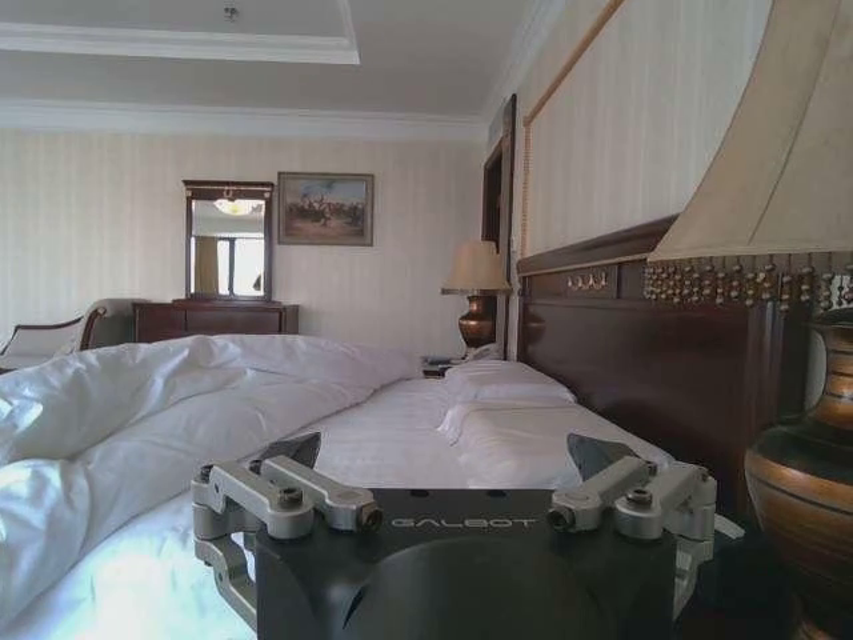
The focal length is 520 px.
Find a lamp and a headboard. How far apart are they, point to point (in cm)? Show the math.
Lamp: pixel (477, 279), depth ~ 299.0 cm
Headboard: pixel (691, 376), depth ~ 111.5 cm
Gap in the image plane ~ 44.7 cm
Depth gap = 299.0 - 111.5 = 187.5 cm
Distance = sqrt(gap in the image plane**2 + depth gap**2) = sqrt(44.7**2 + 187.5**2) = 192.8 cm
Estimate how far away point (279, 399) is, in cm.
146.1
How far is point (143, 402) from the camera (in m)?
1.16
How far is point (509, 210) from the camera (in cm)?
323.0
